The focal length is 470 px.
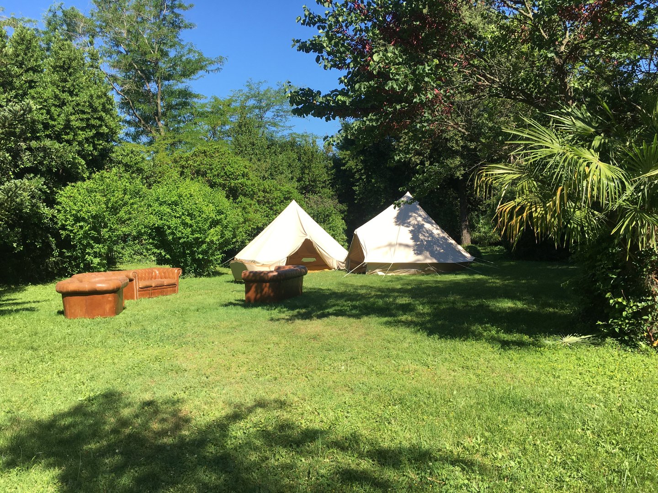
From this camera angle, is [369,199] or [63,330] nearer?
[63,330]

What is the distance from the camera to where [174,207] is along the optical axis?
15.1m

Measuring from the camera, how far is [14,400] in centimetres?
433

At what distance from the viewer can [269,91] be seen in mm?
38219

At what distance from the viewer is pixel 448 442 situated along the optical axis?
3.40 metres

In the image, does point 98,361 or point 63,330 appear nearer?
point 98,361

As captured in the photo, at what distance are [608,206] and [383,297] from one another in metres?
5.91

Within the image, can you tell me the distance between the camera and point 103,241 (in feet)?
46.0

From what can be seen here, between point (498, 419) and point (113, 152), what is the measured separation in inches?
623

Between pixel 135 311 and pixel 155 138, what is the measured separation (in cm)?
2184

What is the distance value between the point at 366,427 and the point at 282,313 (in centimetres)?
540

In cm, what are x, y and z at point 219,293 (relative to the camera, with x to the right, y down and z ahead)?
(-277, 118, 1178)

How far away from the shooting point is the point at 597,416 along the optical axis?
148 inches

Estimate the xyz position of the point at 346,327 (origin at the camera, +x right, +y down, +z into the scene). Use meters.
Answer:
(0.29, 1.32, 7.57)

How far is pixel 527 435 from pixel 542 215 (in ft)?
9.96

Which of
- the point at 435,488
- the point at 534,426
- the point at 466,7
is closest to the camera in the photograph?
the point at 435,488

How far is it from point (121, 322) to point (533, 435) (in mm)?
6867

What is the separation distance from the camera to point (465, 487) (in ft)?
9.27

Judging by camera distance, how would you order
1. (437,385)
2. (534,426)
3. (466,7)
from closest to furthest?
(534,426), (437,385), (466,7)

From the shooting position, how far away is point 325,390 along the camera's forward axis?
455 centimetres

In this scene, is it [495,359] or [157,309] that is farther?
[157,309]

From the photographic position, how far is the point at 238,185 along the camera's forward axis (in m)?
22.2

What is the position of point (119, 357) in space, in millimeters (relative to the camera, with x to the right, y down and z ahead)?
(-2617, 1390, 5836)
